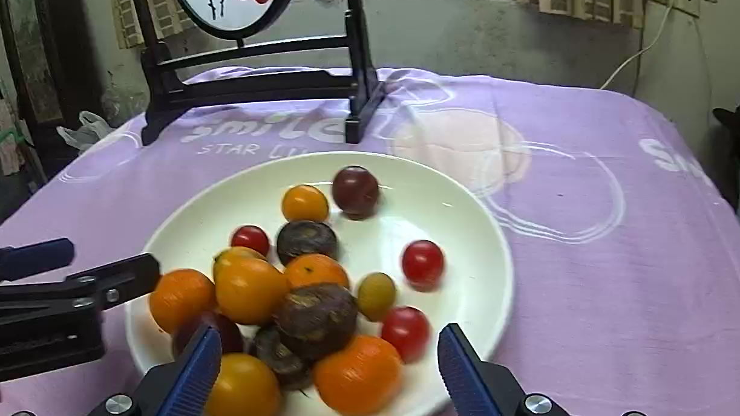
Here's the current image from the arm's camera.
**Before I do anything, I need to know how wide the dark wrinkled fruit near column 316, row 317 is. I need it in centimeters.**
3.9 centimeters

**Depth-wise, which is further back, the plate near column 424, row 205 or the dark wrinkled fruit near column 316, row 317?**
The plate

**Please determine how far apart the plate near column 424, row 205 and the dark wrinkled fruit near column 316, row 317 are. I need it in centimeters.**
15.3 centimeters

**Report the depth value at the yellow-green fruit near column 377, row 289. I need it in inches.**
8.4 inches

